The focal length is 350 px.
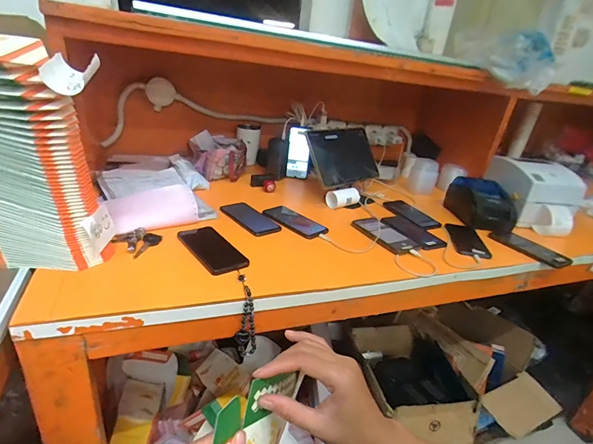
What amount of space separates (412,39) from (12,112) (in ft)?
4.329

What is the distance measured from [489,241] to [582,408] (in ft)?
3.386

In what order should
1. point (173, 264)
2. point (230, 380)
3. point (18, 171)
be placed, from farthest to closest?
1. point (230, 380)
2. point (173, 264)
3. point (18, 171)

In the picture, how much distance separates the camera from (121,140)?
111.8 centimetres

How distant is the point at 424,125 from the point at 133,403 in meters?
1.478

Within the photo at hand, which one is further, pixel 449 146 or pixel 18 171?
pixel 449 146

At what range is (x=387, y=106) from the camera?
150.0 centimetres

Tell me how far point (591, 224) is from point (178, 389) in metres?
1.300

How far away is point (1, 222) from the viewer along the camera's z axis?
52.0cm

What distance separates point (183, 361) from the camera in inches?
42.49

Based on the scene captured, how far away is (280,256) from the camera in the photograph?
2.443 ft

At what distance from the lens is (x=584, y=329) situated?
1.437 meters

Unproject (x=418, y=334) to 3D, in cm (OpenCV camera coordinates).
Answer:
(42.0, 39.0, 120.5)

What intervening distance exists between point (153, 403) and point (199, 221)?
577 mm

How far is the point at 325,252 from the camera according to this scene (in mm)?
757

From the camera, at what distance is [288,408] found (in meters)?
0.296

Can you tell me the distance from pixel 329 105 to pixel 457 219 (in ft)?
3.060

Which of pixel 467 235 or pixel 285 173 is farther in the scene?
pixel 285 173

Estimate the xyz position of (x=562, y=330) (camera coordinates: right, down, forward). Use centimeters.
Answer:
(112.6, 46.0, 147.4)

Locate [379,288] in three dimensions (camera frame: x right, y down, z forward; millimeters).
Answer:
(158, 126, 666)

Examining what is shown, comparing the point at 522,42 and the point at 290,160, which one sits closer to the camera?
the point at 522,42

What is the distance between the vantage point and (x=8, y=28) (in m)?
0.776

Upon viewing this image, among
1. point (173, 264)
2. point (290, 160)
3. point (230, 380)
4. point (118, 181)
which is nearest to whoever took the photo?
point (173, 264)
